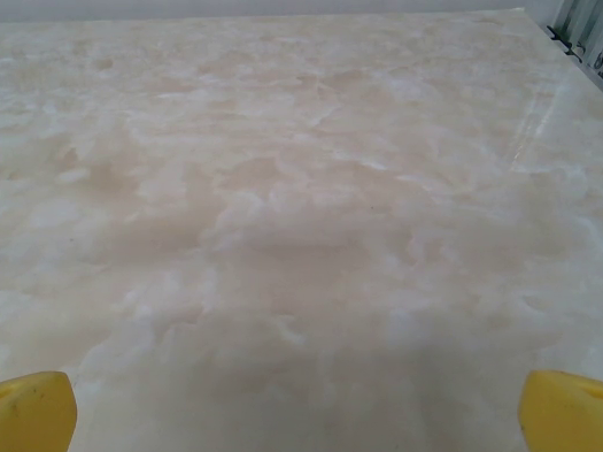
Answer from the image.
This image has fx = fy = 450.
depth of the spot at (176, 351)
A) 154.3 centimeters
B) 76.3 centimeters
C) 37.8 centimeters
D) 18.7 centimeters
D
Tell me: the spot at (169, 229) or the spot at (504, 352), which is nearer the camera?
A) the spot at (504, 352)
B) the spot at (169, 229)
A
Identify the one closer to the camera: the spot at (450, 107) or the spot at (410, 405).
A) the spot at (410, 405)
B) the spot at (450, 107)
A
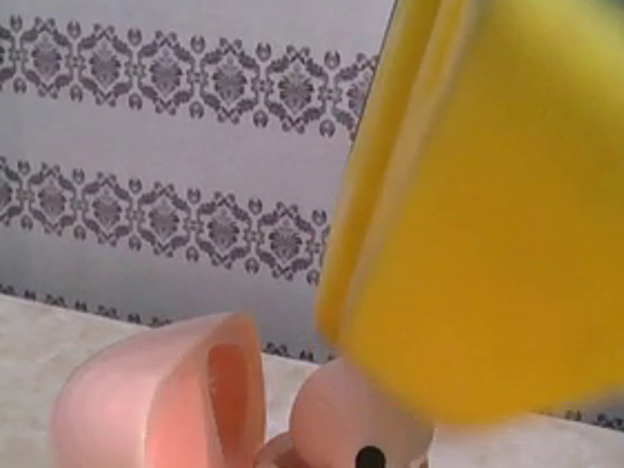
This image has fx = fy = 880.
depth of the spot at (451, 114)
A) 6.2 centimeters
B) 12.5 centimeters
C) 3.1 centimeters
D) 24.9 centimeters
A
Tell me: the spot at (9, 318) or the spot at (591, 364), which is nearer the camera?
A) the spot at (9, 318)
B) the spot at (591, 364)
B
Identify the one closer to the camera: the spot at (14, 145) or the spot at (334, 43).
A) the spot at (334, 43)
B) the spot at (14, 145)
A
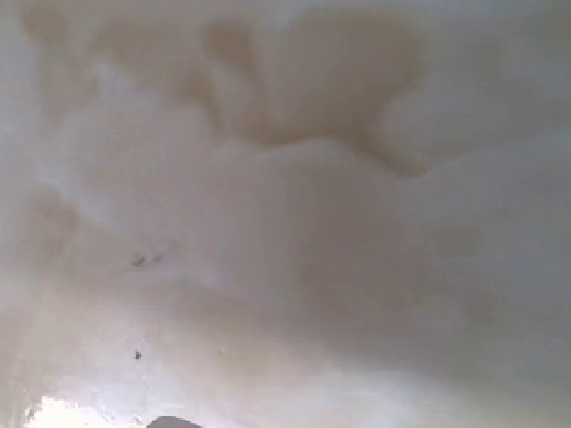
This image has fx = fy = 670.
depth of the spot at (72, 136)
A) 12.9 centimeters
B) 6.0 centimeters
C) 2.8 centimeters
A
